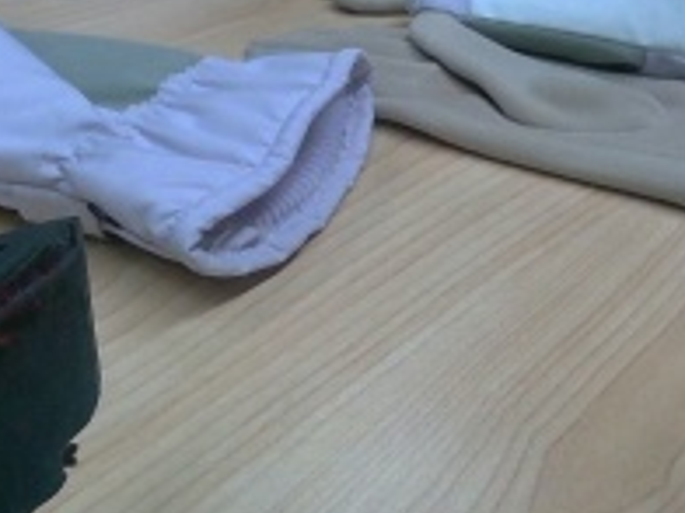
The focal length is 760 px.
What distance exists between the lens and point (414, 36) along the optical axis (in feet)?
0.997

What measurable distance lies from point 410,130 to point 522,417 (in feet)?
0.467

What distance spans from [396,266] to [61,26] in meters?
0.258

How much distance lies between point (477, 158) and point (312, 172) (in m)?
0.066

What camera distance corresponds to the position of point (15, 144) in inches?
8.56

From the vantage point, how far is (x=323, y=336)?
19.5 cm

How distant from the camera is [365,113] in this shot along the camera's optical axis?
265mm

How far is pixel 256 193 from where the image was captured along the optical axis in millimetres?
203

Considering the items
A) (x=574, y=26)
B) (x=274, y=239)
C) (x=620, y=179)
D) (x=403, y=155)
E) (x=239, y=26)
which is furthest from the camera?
(x=239, y=26)

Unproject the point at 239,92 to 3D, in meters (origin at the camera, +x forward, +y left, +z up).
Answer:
(0.240, 0.032, 0.052)

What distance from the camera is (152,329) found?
0.649 ft

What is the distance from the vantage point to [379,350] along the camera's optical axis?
0.622ft

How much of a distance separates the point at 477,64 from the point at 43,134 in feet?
0.515

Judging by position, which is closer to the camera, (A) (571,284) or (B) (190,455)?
(B) (190,455)

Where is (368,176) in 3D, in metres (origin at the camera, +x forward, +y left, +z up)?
(0.259, -0.009, 0.028)

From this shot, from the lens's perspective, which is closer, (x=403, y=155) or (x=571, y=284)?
(x=571, y=284)

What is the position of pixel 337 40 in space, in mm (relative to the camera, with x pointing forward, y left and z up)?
(325, 2, 94)

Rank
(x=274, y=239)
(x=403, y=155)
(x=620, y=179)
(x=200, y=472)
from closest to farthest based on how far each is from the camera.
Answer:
(x=200, y=472)
(x=274, y=239)
(x=620, y=179)
(x=403, y=155)

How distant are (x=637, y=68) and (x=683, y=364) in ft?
0.504

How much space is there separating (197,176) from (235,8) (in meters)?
0.225

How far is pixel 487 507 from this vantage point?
0.501 feet

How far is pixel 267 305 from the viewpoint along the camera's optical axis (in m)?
0.204
